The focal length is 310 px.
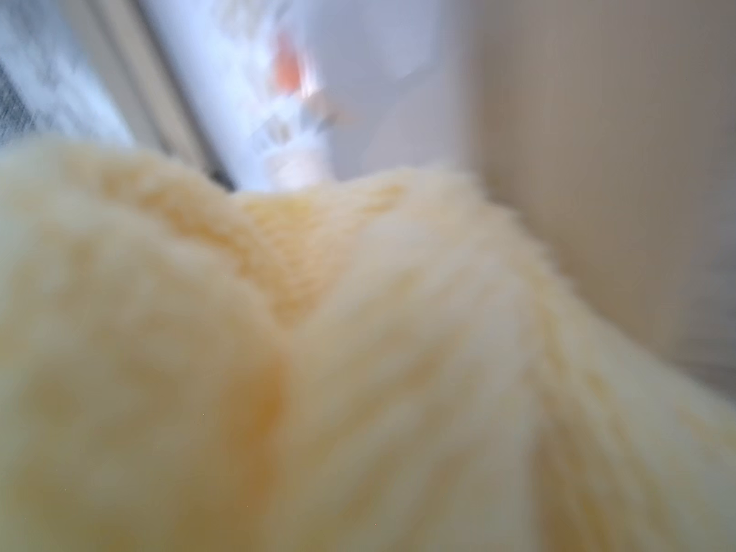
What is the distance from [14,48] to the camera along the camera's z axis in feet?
0.737

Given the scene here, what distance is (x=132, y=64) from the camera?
134 mm

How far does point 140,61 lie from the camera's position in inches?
5.11

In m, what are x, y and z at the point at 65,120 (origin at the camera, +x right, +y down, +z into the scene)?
(-0.243, -0.116, 0.236)

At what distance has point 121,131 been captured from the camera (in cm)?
17.6

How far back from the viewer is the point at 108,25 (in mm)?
128

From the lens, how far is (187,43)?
11.0 centimetres

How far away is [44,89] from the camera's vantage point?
229mm

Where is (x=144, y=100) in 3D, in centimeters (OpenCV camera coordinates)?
(-10.8, -7.9, 14.4)

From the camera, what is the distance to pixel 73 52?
6.30 inches

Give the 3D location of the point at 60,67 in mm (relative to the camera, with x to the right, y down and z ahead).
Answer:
(-190, -120, 182)

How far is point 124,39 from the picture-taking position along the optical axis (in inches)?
5.02
